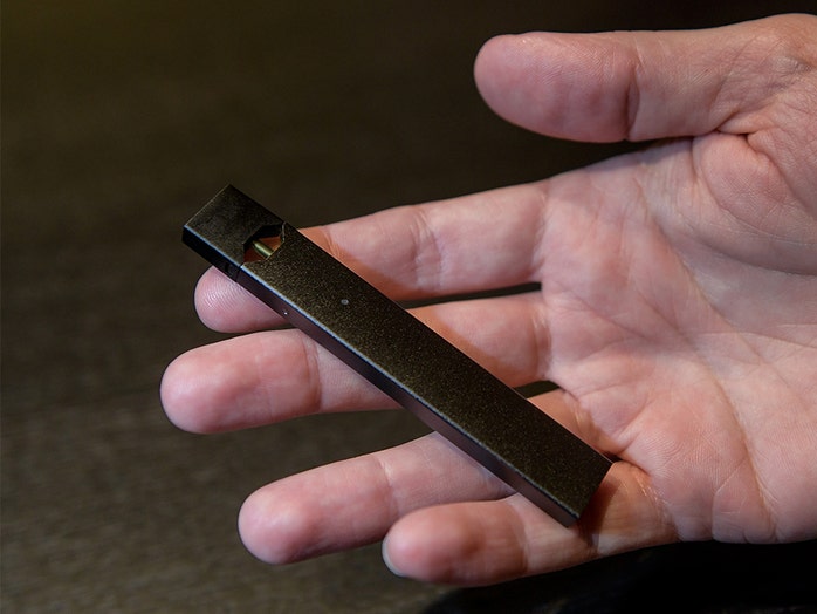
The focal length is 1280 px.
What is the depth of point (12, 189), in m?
0.332
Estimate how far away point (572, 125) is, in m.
0.263
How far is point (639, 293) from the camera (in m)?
0.269
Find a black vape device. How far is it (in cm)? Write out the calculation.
Location: (397, 354)
Edges: (200, 210), (590, 498)
Size in pixels = sqrt((590 - 200)^2 + (498 - 210)^2) = 485 px
Physical size: about 9.2 cm
Depth = focal length * physical size / size in pixels = 1280 * 9.2 / 485 = 24.3 cm
